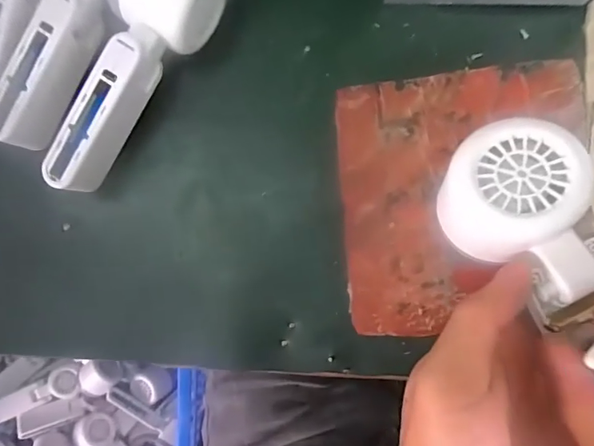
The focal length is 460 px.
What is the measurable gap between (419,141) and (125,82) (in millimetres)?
177

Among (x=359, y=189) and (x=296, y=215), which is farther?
(x=296, y=215)

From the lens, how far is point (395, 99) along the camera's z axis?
27.0cm

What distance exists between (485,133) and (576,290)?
0.079 m

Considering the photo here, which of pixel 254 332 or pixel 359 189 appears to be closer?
pixel 359 189

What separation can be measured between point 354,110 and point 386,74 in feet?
0.194

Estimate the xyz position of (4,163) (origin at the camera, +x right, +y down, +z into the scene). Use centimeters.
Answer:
(-23.0, -4.6, 34.7)

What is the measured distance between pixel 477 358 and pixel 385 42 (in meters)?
0.210

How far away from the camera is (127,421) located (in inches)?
28.77

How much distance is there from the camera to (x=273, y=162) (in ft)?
1.026

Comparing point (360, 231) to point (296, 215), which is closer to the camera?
point (360, 231)

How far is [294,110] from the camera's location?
0.313 metres

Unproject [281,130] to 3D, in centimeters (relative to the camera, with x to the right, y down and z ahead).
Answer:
(-1.1, -6.1, 31.3)

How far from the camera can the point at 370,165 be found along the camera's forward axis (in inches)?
10.60

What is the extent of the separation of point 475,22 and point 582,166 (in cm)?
14.8

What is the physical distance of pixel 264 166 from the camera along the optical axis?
1.025ft

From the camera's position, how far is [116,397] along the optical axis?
70.5 cm

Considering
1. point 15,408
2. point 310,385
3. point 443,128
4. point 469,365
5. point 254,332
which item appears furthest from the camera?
point 15,408

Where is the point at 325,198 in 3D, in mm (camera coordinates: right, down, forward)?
(19, -16, 314)

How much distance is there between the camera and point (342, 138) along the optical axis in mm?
272

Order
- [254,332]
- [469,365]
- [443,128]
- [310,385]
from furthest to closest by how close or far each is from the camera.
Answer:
[310,385], [254,332], [443,128], [469,365]

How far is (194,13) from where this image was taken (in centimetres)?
28.5

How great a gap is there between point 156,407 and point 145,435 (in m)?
0.076
